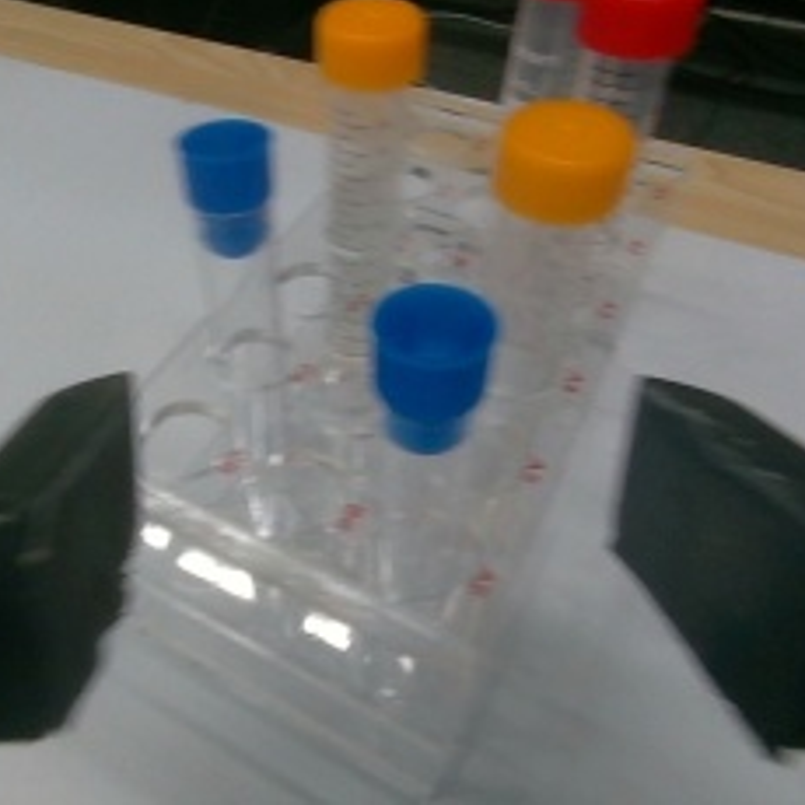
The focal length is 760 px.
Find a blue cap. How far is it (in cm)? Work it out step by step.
Pixel: (225, 148)
Edges: (224, 120), (224, 253)
Span in pixels = 253 - 120 = 133 px
Physical span ≈ 2.2 cm
Distance = focal length · physical span / span in pixels = 760 · 2.2 / 133 = 12.6 cm
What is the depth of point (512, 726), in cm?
17.4
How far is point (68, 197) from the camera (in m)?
0.32
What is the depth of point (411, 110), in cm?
15.7
